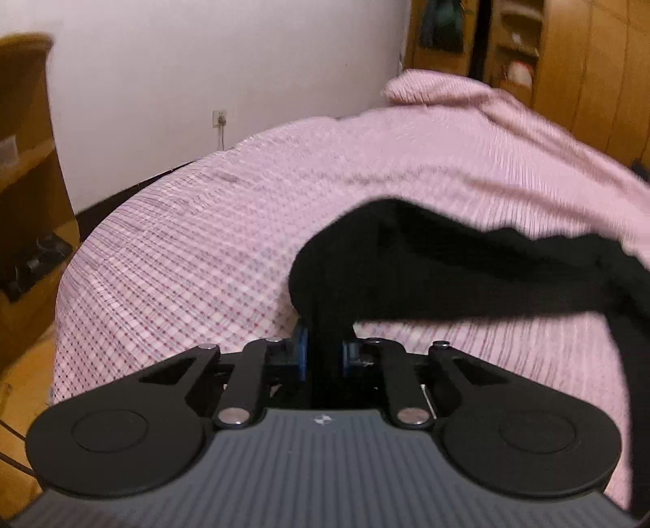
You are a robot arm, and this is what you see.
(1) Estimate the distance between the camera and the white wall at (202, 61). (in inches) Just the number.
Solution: 42.7
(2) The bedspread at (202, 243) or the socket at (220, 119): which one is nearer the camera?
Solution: bedspread
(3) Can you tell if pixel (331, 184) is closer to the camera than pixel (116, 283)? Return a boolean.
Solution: false
